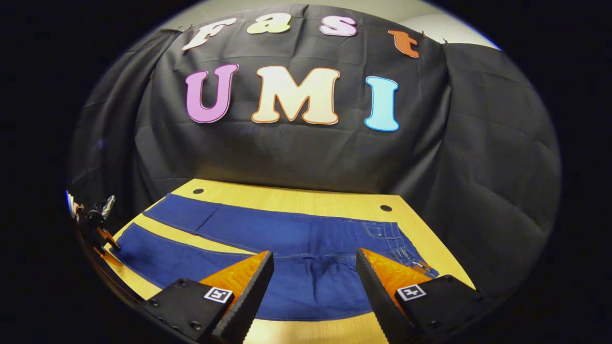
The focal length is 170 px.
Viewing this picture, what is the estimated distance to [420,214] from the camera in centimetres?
81.8

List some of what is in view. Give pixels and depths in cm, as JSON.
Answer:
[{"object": "black cloth wall", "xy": [304, 155], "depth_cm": 72.7}, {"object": "jeans", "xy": [304, 249], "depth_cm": 36.6}, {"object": "table", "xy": [315, 200], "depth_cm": 66.1}]

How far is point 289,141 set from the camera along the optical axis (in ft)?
2.328

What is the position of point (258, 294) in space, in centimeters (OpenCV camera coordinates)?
(-3.5, 9.3, 7.9)

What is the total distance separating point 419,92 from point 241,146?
0.962 m

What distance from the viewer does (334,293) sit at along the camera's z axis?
23.9cm

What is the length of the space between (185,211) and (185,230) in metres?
0.121

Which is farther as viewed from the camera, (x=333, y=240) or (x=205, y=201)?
(x=205, y=201)

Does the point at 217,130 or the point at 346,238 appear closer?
the point at 346,238

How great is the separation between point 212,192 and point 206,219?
0.244 metres

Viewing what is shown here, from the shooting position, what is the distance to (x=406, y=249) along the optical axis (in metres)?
0.363

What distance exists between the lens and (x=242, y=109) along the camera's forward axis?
0.660m

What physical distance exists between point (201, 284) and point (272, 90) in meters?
0.755

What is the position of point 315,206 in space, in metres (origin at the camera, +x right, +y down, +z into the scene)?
(0.036, 0.149, 0.615)

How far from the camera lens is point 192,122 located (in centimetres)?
65.2

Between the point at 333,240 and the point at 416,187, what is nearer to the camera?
the point at 333,240

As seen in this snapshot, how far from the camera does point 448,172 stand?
679 mm

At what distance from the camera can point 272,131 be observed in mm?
694
